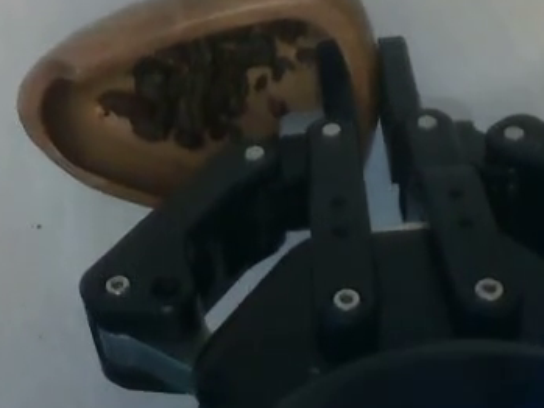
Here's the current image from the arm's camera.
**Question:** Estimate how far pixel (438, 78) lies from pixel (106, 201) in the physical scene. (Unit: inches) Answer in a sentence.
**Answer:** Pixel (106, 201) and pixel (438, 78) sit about 5.6 in from each other.

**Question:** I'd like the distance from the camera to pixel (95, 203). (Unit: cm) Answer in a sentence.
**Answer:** From the viewpoint of this photo, pixel (95, 203) is 39.1 cm away.

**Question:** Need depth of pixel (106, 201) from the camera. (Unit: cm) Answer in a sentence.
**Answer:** Pixel (106, 201) is at a depth of 39.0 cm.

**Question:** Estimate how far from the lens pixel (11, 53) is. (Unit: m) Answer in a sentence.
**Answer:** Along the camera's viewing axis, pixel (11, 53) is 0.354 m out.

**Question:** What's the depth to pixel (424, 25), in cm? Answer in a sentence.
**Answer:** Seen from the camera, pixel (424, 25) lies at a depth of 34.6 cm.

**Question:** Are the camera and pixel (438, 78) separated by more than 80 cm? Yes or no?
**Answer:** No

